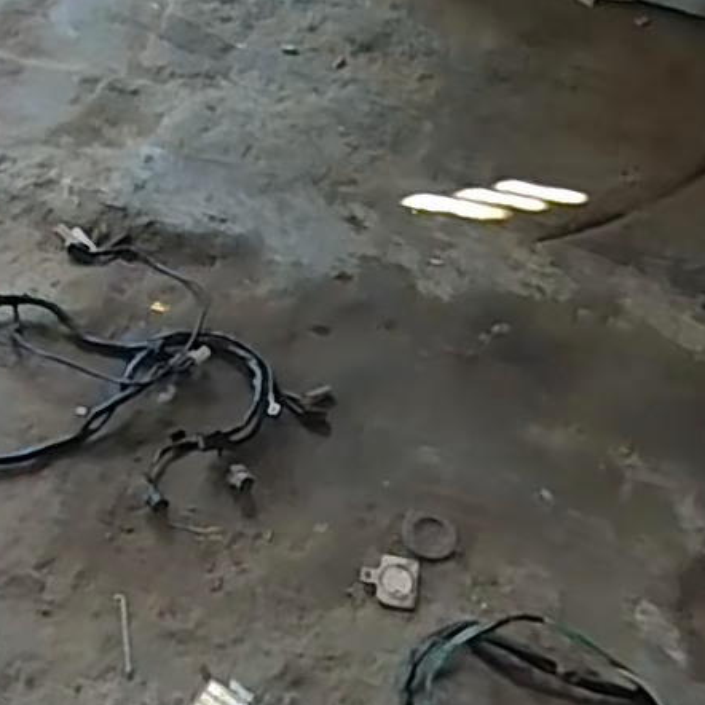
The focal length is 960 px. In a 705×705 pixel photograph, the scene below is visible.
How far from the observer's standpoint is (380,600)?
3.041 feet

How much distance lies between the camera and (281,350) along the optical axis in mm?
1109

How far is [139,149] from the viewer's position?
1309mm

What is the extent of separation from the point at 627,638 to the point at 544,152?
736 millimetres

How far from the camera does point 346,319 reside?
3.765 feet

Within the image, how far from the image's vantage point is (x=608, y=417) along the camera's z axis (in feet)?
3.63

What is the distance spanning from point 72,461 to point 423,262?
0.51 metres

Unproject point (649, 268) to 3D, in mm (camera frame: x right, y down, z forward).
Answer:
(386, -110, 1275)

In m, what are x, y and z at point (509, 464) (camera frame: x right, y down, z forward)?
(0.166, 0.118, 1.045)

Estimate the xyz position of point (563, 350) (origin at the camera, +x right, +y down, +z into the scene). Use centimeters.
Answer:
(25.0, -0.4, 116.4)

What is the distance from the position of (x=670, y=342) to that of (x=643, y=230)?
0.613 feet

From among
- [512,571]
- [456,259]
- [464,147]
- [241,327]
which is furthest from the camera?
[464,147]

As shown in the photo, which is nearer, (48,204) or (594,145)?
(48,204)

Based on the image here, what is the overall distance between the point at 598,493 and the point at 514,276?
0.32 meters

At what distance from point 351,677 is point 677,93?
1.08m

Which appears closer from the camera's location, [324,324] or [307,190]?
[324,324]

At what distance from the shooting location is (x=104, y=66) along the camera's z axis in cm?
146.1

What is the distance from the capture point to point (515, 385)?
1.12m

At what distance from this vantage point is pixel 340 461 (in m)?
1.03

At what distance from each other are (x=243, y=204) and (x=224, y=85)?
303 mm

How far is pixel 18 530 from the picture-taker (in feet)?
3.03

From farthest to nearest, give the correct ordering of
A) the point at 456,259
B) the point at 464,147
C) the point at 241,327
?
1. the point at 464,147
2. the point at 456,259
3. the point at 241,327

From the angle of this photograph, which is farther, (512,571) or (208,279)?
(208,279)
